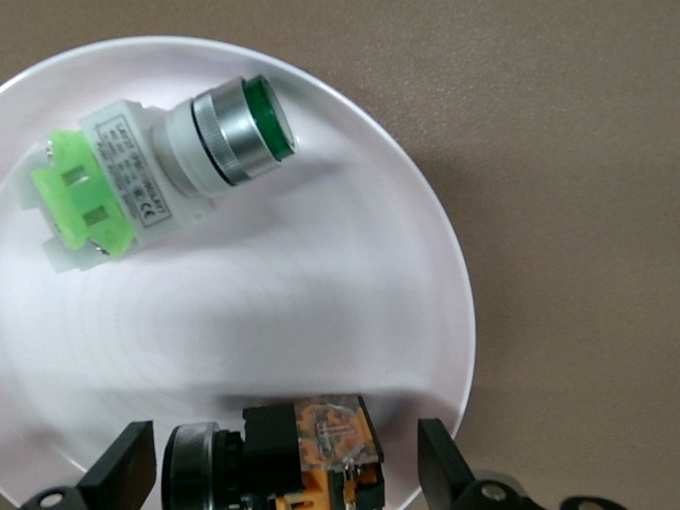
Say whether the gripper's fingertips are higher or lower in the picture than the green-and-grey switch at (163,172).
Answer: Lower
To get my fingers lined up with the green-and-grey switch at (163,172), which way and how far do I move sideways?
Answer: Left by 30 mm
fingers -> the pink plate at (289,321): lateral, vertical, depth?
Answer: Right by 2 mm, then up by 40 mm, then back by 2 mm
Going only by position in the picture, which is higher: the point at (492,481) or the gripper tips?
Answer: The gripper tips
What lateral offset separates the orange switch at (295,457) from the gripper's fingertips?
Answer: Right by 5 mm
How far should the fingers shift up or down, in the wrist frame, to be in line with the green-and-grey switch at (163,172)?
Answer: Up by 89 mm
